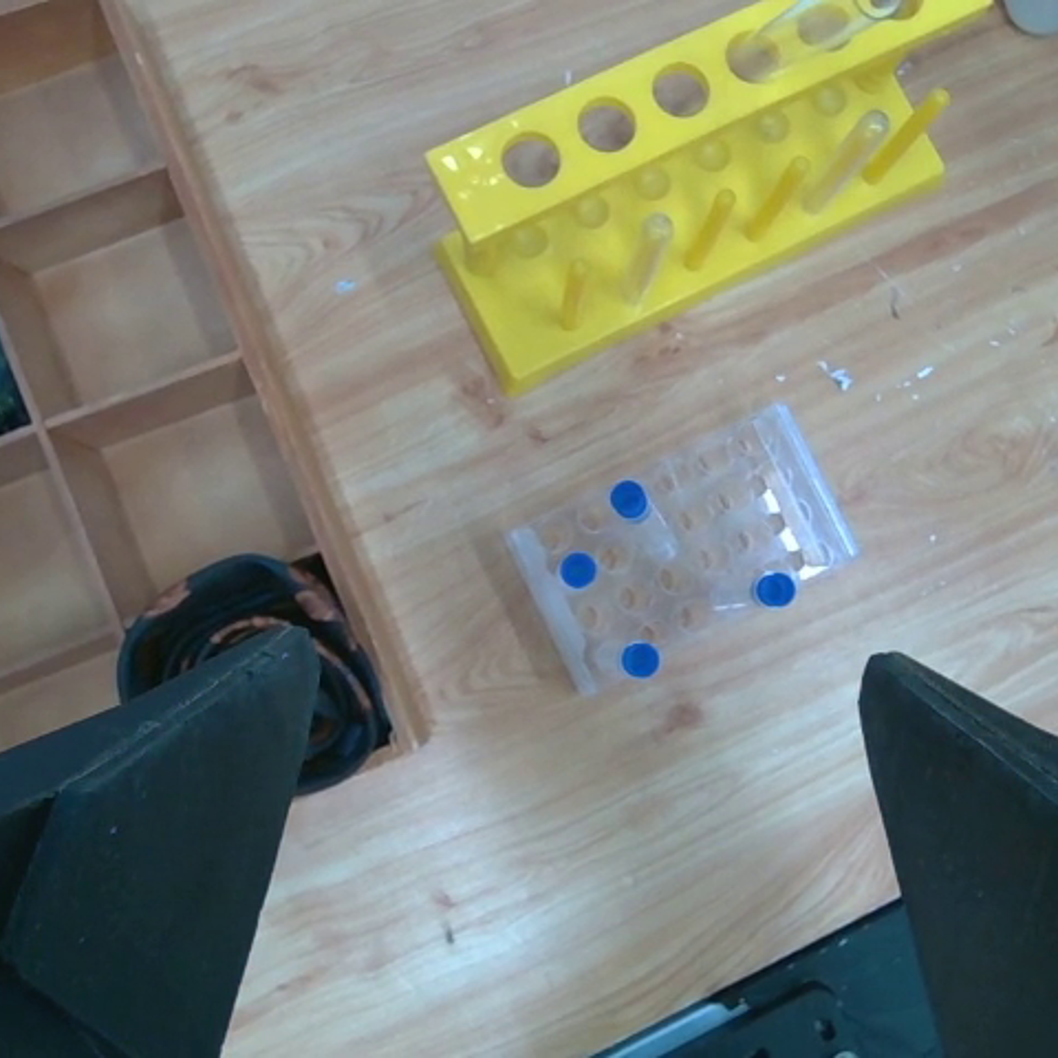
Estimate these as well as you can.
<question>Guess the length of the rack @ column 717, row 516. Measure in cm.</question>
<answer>Looks like 13.4 cm.</answer>
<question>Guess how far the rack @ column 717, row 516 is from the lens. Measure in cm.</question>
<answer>Depth: 42.3 cm.</answer>
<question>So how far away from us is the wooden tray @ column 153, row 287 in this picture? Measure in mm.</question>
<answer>The depth is 420 mm.</answer>
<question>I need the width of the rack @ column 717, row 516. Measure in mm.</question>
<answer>Best guess: 72 mm.</answer>
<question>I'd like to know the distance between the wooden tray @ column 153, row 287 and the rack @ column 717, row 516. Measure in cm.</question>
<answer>27.0 cm</answer>
